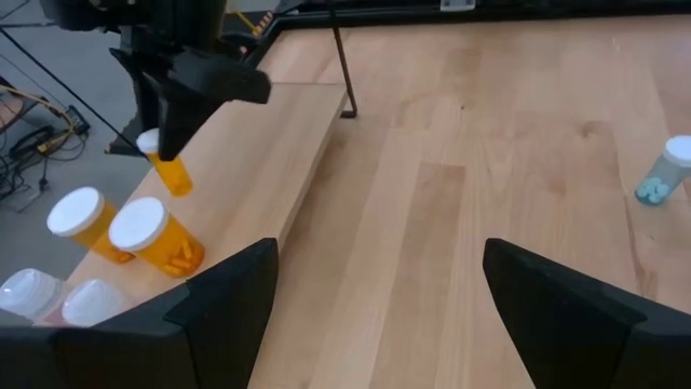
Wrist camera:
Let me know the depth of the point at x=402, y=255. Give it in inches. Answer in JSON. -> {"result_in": 13}
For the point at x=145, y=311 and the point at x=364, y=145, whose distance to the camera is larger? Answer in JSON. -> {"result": "point at x=364, y=145"}
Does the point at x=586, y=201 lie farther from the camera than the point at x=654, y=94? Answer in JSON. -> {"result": false}
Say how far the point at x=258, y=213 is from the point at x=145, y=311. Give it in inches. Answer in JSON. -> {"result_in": 11}
